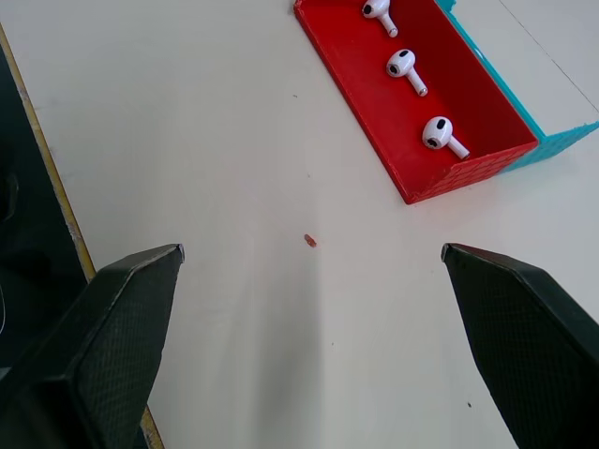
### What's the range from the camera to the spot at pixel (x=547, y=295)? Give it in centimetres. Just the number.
6.7

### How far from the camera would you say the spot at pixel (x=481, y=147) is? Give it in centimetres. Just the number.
25.2

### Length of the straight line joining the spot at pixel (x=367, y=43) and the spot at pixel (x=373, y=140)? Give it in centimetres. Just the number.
9.2

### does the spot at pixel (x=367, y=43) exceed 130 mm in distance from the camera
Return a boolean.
True

